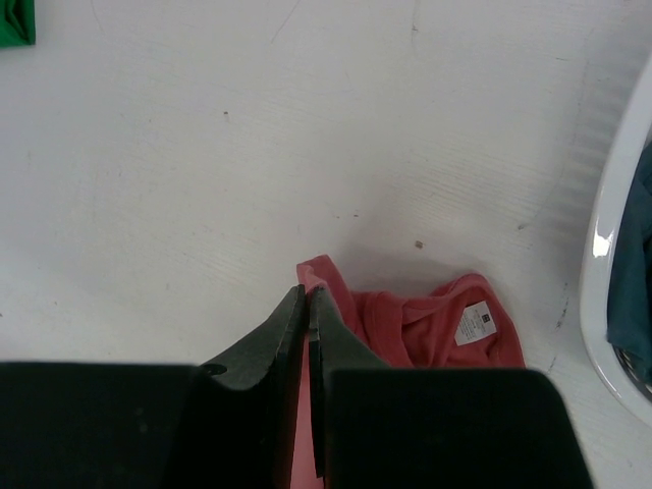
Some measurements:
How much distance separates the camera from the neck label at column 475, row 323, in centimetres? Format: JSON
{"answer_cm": 30.0}

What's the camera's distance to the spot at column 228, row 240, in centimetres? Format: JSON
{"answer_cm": 37.1}

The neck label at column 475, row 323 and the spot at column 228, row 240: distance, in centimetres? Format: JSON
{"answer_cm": 22.4}

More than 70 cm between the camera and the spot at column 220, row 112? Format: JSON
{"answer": false}

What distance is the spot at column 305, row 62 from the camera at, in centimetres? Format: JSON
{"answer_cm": 32.9}

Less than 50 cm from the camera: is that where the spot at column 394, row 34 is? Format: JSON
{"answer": true}

